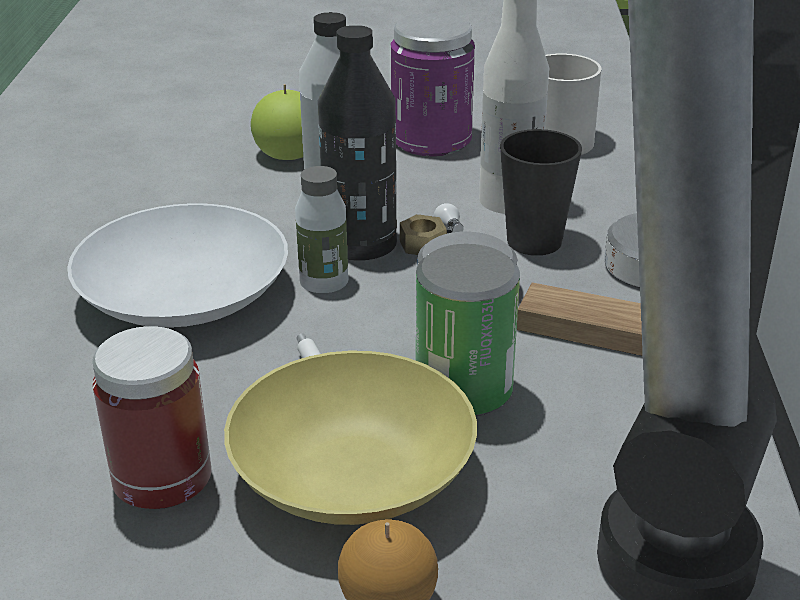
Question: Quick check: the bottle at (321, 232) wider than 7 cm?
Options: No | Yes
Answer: No

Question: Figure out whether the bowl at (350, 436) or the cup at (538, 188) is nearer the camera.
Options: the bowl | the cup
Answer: the bowl

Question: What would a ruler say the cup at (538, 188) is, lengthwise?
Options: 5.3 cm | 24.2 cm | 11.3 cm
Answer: 11.3 cm

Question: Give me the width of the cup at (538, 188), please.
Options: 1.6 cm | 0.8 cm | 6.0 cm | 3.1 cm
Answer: 6.0 cm

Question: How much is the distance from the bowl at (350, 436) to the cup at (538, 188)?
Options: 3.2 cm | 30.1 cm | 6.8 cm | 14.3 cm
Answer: 30.1 cm

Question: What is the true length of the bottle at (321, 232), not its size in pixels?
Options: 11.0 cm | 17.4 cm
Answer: 11.0 cm

